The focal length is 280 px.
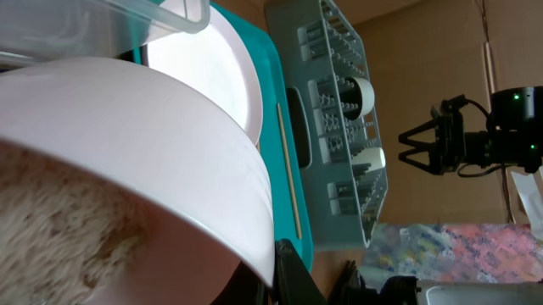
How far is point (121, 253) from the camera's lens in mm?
132

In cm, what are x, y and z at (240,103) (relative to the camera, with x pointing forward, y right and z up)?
(37.6, -4.4, 6.8)

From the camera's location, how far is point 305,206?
0.497 meters

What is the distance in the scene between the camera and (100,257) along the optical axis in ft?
0.419

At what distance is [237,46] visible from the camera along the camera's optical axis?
35.9 centimetres

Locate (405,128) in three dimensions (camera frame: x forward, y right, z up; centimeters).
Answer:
(100.6, 48.9, 9.2)

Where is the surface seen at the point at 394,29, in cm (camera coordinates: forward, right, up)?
(100.5, 44.6, 45.7)

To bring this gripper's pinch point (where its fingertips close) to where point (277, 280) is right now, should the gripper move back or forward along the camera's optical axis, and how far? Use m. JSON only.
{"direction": "back", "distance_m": 0.023}

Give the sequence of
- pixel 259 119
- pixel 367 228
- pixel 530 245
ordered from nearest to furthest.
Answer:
pixel 259 119
pixel 367 228
pixel 530 245

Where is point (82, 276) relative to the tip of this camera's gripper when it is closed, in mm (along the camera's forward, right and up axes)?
(28, -85, -22)

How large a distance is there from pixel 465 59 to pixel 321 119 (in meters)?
0.732

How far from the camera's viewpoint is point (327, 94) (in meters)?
0.492

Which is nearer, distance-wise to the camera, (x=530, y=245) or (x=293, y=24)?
(x=293, y=24)

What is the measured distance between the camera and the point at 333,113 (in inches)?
19.38

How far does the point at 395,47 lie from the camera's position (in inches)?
39.57

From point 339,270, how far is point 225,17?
1.933 ft

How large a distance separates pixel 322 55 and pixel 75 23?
1.330 ft

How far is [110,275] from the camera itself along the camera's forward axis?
0.422 feet

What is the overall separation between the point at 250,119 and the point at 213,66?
8.5 centimetres

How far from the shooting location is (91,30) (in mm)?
152

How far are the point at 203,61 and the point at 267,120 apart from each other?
0.156 m

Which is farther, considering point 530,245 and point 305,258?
point 530,245

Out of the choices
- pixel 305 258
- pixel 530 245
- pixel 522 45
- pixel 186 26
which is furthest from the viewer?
pixel 530 245

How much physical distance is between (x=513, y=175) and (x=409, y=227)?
380 millimetres

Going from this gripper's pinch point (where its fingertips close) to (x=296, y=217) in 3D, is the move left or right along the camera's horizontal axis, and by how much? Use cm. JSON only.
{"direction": "right", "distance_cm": 4.3}

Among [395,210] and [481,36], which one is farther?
[395,210]

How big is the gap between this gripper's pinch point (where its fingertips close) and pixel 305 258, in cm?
42.0
